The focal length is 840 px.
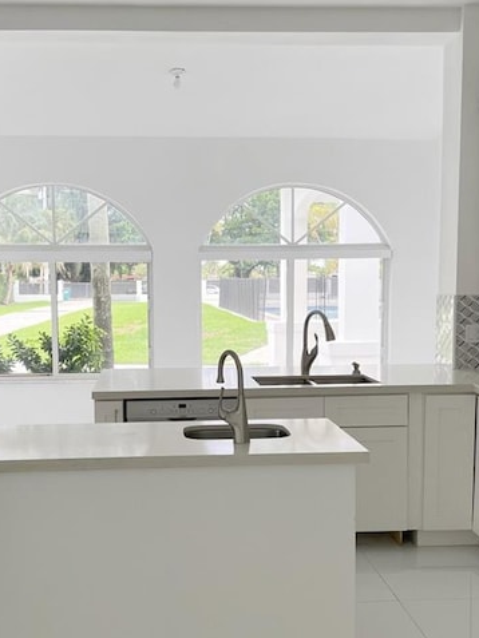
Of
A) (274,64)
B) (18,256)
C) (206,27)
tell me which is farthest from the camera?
(18,256)

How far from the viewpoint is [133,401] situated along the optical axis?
390cm

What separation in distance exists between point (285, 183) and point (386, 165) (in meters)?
0.97

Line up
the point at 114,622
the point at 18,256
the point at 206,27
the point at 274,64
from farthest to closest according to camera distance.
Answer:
the point at 18,256 → the point at 274,64 → the point at 206,27 → the point at 114,622

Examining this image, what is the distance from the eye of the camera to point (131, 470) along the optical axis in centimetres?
247

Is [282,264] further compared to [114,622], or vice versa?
[282,264]

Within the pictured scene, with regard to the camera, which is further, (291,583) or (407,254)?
(407,254)

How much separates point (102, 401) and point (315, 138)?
184 inches

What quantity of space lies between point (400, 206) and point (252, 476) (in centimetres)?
597

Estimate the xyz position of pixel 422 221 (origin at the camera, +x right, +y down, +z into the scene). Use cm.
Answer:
(175, -93, 815)

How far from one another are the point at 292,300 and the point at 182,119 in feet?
6.82

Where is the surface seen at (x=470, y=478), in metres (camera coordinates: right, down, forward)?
(1.13, 0.78, 4.11)

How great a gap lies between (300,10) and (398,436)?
2.30 m

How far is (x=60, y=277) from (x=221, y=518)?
5.81 m

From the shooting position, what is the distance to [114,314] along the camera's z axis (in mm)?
8047

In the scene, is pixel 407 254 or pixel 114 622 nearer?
pixel 114 622

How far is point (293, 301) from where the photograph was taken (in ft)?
27.2

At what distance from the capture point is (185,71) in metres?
6.38

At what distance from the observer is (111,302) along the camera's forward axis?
26.3 feet

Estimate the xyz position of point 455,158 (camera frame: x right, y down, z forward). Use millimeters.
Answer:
(1184, -877, 4683)

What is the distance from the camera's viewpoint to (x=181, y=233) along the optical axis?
779 cm

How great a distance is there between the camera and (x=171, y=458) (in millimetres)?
2452

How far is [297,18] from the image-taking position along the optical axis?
4.55 metres
